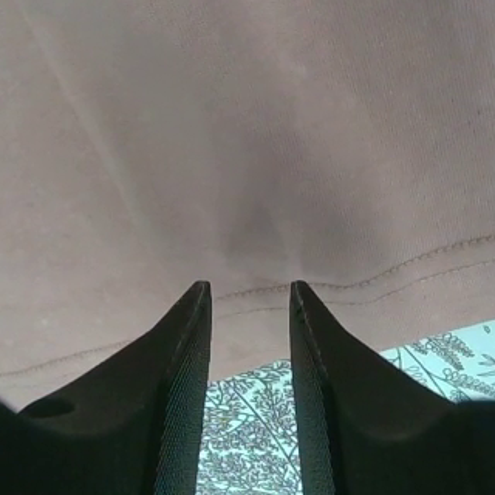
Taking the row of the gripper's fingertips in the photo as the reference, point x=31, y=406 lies below it.
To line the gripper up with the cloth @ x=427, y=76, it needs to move 4.0 centimetres to the right.
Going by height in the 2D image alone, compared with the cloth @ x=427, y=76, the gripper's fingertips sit lower.
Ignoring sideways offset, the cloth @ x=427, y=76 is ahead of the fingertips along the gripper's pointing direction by 2.9 centimetres.
